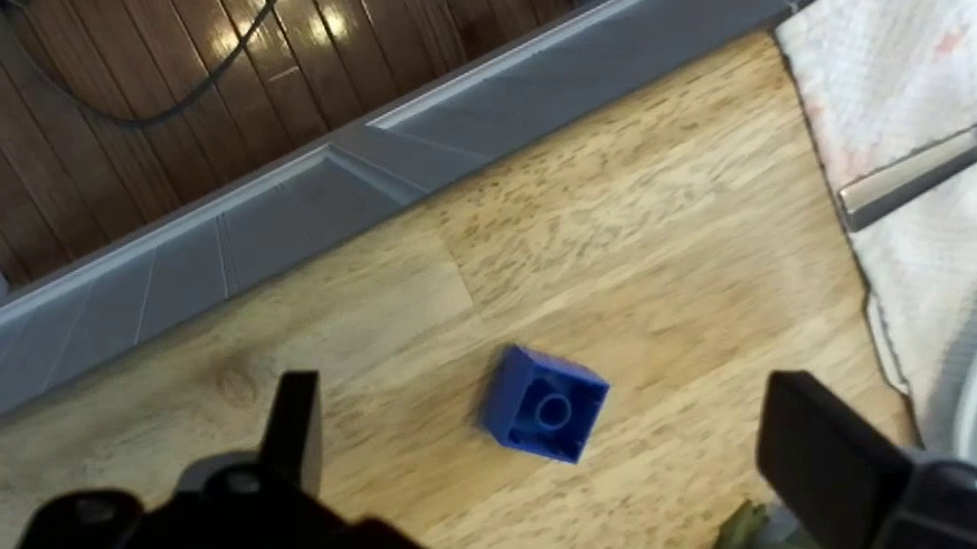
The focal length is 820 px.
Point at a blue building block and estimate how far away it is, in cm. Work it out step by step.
Pixel: (546, 390)
Endpoints: (490, 385), (592, 425)
Size in the image = √((592 - 490)² + (425 - 385)²) = 110 px
Actual size ≈ 3.8 cm
Distance from the camera = focal length · actual size / size in the image = 820 · 3.8 / 110 = 28.3 cm
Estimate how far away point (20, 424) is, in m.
0.273
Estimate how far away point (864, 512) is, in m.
0.127
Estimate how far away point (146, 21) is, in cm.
109.9
